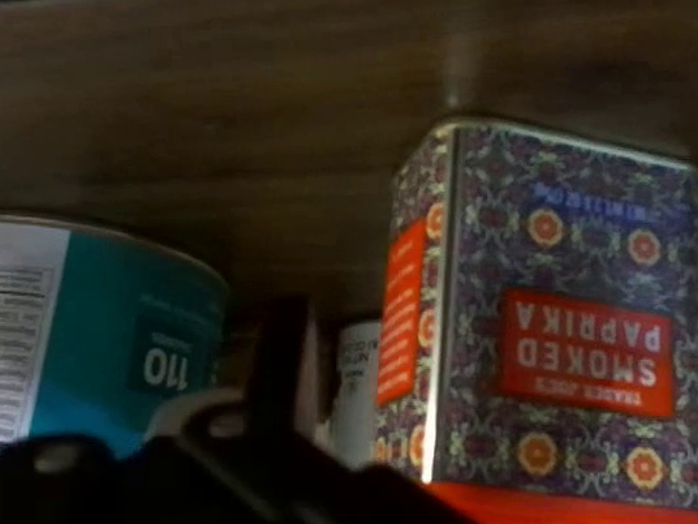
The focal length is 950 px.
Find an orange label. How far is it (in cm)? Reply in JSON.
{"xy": [586, 351], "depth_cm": 17.8}
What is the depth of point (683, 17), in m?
0.16
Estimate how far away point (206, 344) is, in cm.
29.4
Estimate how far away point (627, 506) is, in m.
0.17
